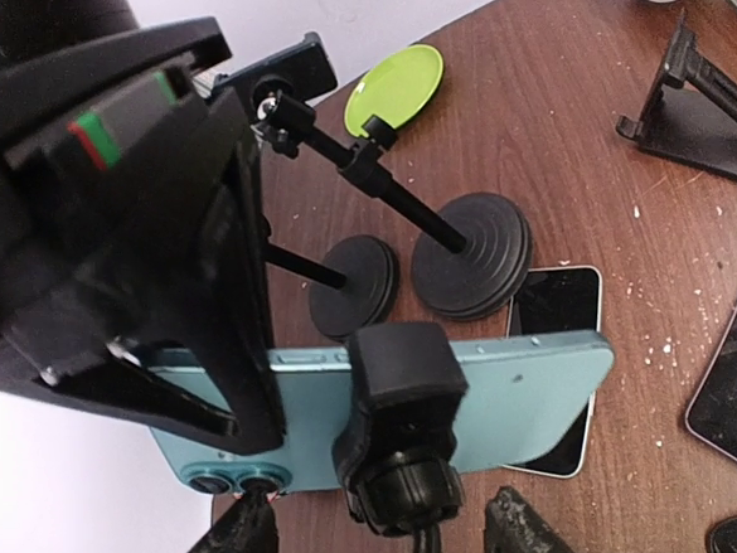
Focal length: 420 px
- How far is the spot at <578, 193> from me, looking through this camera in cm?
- About 30.8 centimetres from the camera.
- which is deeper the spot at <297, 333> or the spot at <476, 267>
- That would be the spot at <297, 333>.
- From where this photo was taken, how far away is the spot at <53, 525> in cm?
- 33.5 centimetres or so.
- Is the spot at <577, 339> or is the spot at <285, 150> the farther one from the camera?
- The spot at <285, 150> is further.
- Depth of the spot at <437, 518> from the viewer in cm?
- The camera is 10.1 centimetres from the spot at <437, 518>.
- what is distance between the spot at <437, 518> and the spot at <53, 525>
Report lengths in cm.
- roughly 49.9 centimetres
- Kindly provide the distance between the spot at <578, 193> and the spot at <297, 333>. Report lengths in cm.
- About 32.5 centimetres apart.
